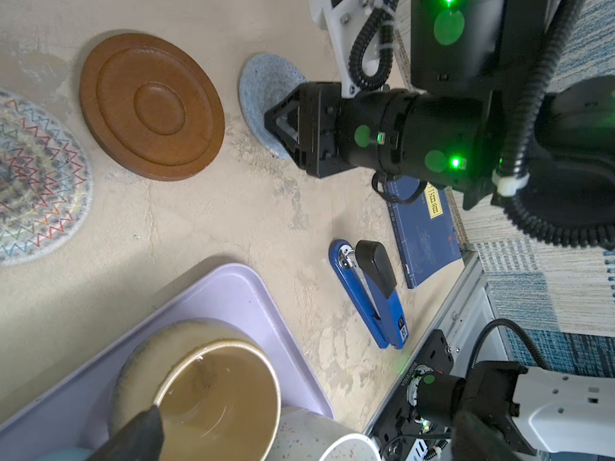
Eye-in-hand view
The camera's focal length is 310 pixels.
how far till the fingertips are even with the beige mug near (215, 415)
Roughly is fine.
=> 4 inches
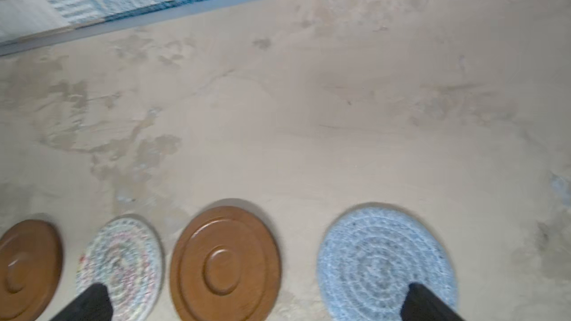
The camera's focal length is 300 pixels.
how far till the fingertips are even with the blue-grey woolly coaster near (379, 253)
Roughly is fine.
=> 5 inches
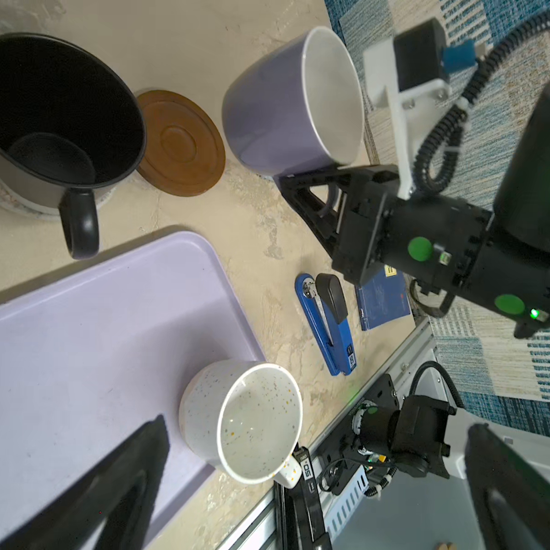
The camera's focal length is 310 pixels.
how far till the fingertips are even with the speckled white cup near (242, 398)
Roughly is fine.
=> 7 inches
